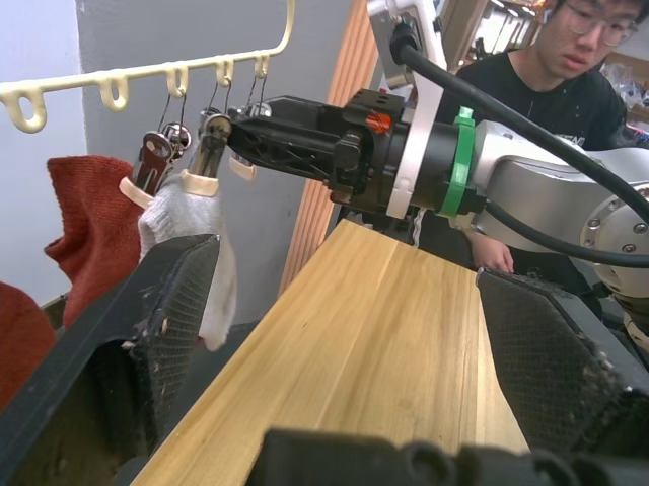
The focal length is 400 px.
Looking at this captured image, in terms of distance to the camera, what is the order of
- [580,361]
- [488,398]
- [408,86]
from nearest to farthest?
[580,361] < [408,86] < [488,398]

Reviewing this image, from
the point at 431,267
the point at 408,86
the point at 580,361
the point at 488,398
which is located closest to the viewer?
the point at 580,361

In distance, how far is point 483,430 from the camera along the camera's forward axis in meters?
0.419

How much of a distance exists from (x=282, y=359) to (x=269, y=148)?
281 millimetres

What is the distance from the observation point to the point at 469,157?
19.7 cm

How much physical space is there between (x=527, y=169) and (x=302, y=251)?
0.542 metres

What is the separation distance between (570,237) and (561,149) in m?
0.065

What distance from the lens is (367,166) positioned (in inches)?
7.74

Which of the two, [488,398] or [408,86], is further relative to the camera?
[488,398]

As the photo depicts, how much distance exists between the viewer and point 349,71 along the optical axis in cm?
56.6

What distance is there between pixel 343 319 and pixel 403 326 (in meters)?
0.084

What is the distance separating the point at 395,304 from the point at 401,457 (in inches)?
20.76

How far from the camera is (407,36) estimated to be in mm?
158

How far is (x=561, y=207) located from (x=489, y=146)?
0.046m

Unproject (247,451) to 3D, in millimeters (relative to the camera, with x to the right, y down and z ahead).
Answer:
(-63, 170, 326)

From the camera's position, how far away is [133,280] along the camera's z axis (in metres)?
0.071

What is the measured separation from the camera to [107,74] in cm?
16.0

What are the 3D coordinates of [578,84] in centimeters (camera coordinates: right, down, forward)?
(54.6, -34.0, 85.5)

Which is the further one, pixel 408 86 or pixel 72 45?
pixel 72 45

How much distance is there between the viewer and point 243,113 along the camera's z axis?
198 millimetres

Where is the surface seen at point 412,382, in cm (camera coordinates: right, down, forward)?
(9.9, 15.9, 45.5)

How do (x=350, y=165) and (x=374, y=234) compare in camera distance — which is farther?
(x=374, y=234)

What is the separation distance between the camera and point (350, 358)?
0.458 metres
